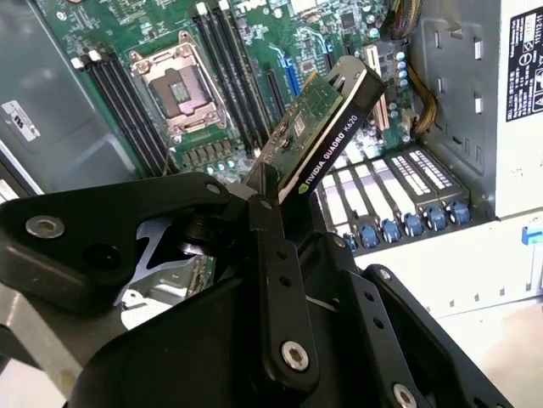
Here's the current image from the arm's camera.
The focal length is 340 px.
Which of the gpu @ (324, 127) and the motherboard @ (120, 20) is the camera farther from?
motherboard
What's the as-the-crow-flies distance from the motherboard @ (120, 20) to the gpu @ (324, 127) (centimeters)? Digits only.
28.7
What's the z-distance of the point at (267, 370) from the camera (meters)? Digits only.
0.060
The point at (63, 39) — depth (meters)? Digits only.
0.325
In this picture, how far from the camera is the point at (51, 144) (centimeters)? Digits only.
28.1
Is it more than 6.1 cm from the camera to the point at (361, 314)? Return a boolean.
True
